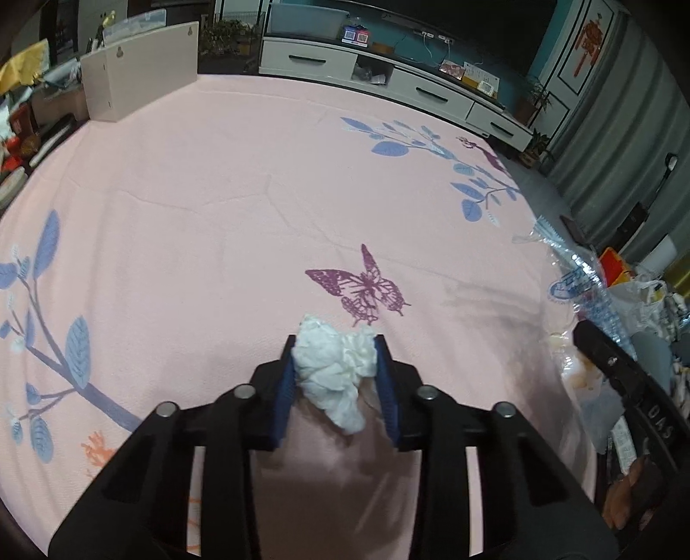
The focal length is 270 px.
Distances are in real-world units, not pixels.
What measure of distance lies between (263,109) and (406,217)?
0.224m

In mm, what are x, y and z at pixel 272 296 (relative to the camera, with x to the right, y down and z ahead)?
(-33, 10, 140)

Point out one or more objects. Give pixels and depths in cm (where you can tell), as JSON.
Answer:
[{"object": "pink floral tablecloth", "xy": [216, 216], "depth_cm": 16.2}, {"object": "beige box", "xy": [138, 82]}, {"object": "crumpled white tissue", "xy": [334, 366], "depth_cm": 10.4}]

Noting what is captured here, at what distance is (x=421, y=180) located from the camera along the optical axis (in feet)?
0.796

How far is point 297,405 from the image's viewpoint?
0.112 meters

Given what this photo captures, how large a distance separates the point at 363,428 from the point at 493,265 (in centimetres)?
17.6

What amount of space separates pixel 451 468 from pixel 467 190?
28.5cm

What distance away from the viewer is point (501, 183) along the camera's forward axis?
1.003ft

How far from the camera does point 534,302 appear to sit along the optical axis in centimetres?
18.9

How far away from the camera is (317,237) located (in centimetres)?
17.0

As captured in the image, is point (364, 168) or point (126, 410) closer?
point (126, 410)

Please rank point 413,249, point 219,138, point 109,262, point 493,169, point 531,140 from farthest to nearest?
point 531,140
point 493,169
point 219,138
point 413,249
point 109,262

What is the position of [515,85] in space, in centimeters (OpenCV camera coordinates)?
(143.2, -152.7, 129.3)

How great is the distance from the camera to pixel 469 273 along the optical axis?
0.610 ft

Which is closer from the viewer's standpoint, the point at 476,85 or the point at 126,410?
the point at 126,410

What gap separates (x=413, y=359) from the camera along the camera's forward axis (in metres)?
0.137

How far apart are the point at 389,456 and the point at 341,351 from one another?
0.199ft

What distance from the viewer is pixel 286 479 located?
0.299 ft
